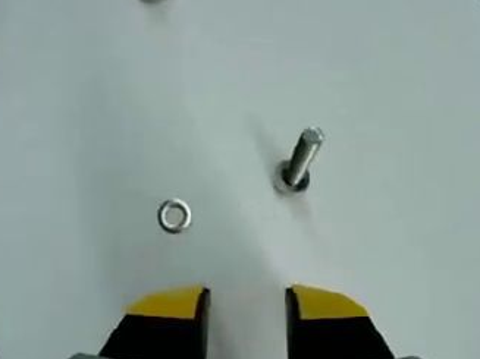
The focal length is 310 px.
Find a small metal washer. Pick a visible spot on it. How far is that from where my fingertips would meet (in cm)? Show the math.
Where the fingertips would meet: at (261, 277), depth ≈ 12.8 cm
Small metal washer: at (171, 204), depth ≈ 16.9 cm
Forward = object depth − fingertip depth = 16.9 − 12.8 = 4.1 cm
Right of the fingertips ≈ -4.7 cm
Down from the fingertips ≈ -2.5 cm
Total distance = √(forward² + right² + down²) = √(4.1² + (-4.7)² + (-2.5)²) = 6.7 cm
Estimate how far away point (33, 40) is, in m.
0.228
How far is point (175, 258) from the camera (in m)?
0.157
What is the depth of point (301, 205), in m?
0.168
